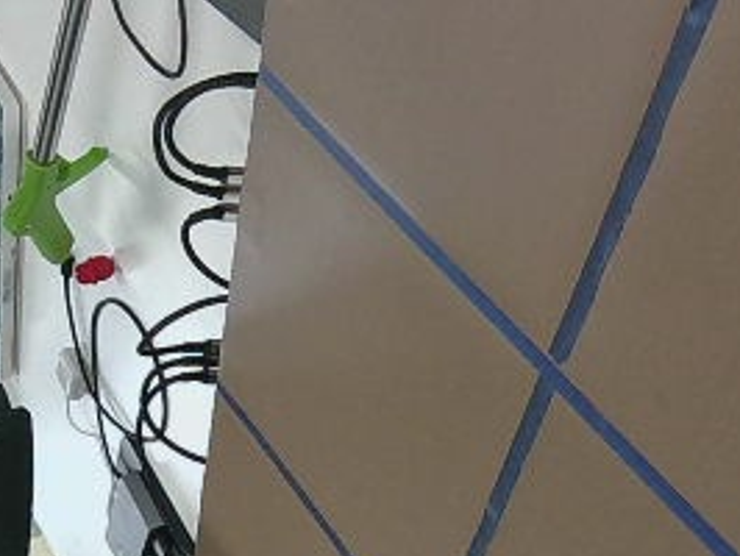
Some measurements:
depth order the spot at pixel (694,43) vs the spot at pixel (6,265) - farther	spot at pixel (6,265)
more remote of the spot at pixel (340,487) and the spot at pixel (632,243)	spot at pixel (340,487)
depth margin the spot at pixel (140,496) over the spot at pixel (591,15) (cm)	72.1
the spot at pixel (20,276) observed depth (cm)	138.4
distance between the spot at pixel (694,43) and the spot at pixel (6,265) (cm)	105.1
